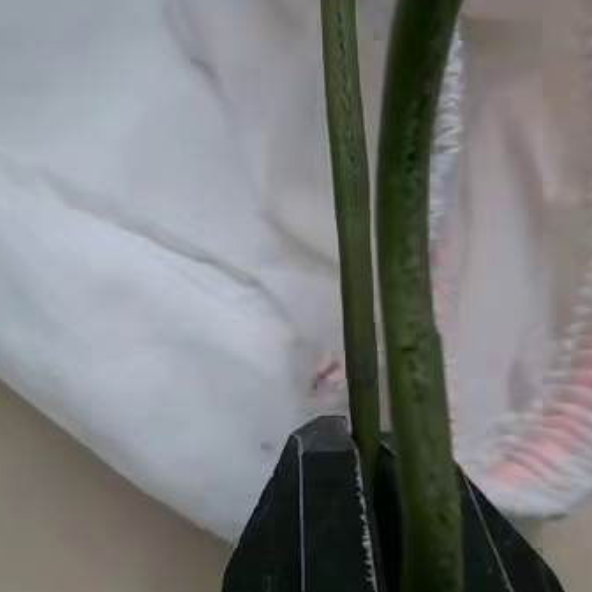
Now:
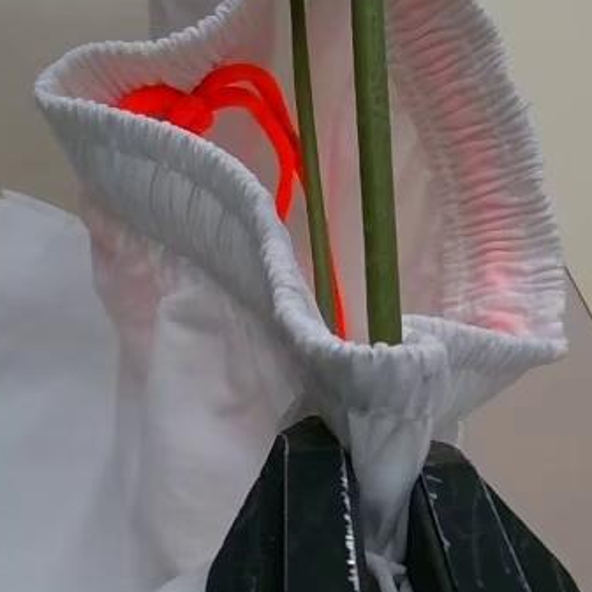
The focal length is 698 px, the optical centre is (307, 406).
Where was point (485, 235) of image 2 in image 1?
moved
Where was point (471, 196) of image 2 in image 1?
moved
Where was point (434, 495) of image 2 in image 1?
on the gripper
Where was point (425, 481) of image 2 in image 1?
on the gripper
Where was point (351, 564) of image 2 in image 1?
on the gripper
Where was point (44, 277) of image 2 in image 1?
out of view
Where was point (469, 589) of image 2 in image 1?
on the gripper
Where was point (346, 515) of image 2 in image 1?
on the gripper
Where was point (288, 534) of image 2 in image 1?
on the gripper
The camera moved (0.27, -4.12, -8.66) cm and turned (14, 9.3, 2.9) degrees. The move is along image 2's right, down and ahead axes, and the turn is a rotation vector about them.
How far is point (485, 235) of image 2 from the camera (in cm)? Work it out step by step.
In image 1: it moved, so can't triangulate
Depth by eye ≈ 11.8 cm
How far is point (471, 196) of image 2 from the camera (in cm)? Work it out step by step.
In image 1: it moved, so can't triangulate
Depth by eye ≈ 12.0 cm
